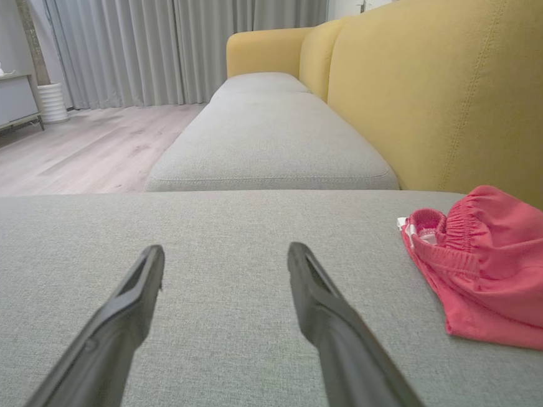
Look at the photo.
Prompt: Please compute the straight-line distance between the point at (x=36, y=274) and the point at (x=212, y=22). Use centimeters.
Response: 365.0 centimeters

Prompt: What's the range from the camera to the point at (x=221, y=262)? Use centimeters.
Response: 29.6 centimeters

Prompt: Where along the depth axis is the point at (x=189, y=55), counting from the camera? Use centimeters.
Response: 342.3 centimeters

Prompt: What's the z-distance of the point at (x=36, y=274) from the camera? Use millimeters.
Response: 267 millimeters

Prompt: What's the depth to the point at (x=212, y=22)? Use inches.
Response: 130.1 inches

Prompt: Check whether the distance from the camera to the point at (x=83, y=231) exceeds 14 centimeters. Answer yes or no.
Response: yes

